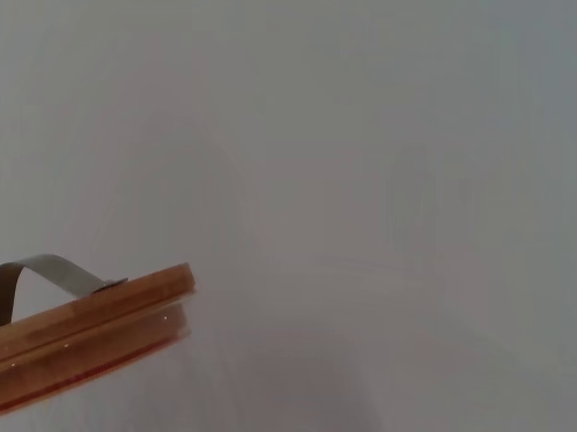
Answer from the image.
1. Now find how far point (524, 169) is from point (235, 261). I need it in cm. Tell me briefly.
Straight line: 18 cm.
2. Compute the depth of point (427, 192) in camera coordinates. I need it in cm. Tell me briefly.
Close to 42 cm.
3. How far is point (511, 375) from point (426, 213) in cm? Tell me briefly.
Roughly 11 cm in a straight line.
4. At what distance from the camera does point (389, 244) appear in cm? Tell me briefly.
42 cm, roughly.
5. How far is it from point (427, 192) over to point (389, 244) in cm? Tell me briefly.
Best guess: 4 cm.
